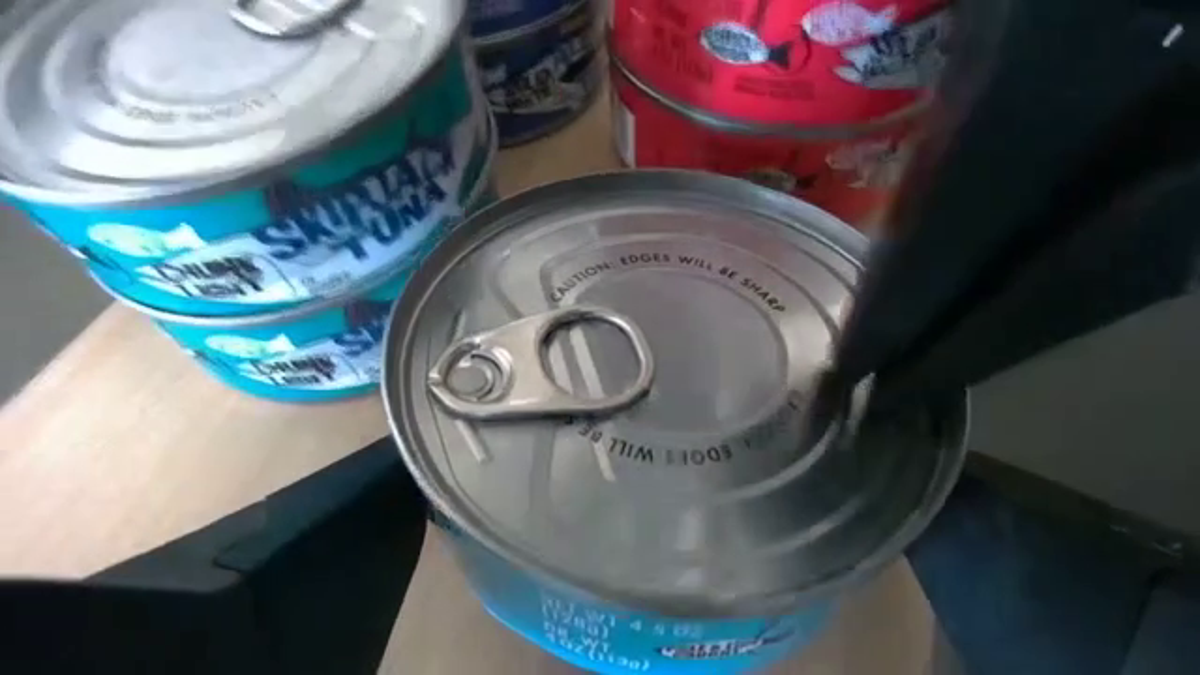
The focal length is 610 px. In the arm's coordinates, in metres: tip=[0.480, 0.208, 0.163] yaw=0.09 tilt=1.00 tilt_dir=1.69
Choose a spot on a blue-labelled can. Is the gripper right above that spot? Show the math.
Blue-labelled can: pixel (244, 167)
Where the gripper would land: (661, 448)
Gap right in the image ≈ -0.057 m
Gap up in the image ≈ 0.017 m
Image right, in the arm's axes = (cos(yaw), sin(yaw)) = (cos(0.09), sin(0.09)) = (0.996, 0.090)
Image up, in the arm's axes = (-sin(yaw), cos(yaw)) = (-0.090, 0.996)
Move = gap right × image right + gap up × image up = -0.057 × (0.996, 0.090) + 0.017 × (-0.090, 0.996) = (-0.058, 0.012) m
New position = tip + move = (0.480, 0.208) + (-0.058, 0.012) = (0.422, 0.220) m
Distance to move = √((-0.058)² + 0.012²) = 0.059 m
Lined up (within 0.02 m)? 0.059 ≥ 0.02, so no
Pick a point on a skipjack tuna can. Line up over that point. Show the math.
Skipjack tuna can: pixel (668, 509)
Where the gripper would land: (661, 448)
Gap right in the image ≈ -0.001 m
Gap up in the image ≈ -0.024 m
Image right, in the arm's axes = (cos(yaw), sin(yaw)) = (cos(0.09), sin(0.09)) = (0.996, 0.090)
Image up, in the arm's axes = (-sin(yaw), cos(yaw)) = (-0.090, 0.996)
Move = gap right × image right + gap up × image up = -0.001 × (0.996, 0.090) + (-0.024) × (-0.090, 0.996) = (0.001, -0.024) m
New position = tip + move = (0.480, 0.208) + (0.001, -0.024) = (0.481, 0.184) m
Distance to move = √(0.001² + (-0.024)²) = 0.024 m
Already lined up (within 0.02 m)? 0.024 ≥ 0.02, so no
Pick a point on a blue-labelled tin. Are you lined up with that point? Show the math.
Blue-labelled tin: pixel (539, 66)
Where the gripper would land: (661, 448)
Gap right in the image ≈ -0.026 m
Gap up in the image ≈ 0.102 m
Image right, in the arm's axes = (cos(yaw), sin(yaw)) = (cos(0.09), sin(0.09)) = (0.996, 0.090)
Image up, in the arm's axes = (-sin(yaw), cos(yaw)) = (-0.090, 0.996)
Move = gap right × image right + gap up × image up = -0.026 × (0.996, 0.090) + 0.102 × (-0.090, 0.996) = (-0.035, 0.099) m
New position = tip + move = (0.480, 0.208) + (-0.035, 0.099) = (0.445, 0.307) m
Distance to move = √((-0.035)² + 0.099²) = 0.105 m
Lined up (within 0.02 m)? 0.105 ≥ 0.02, so no
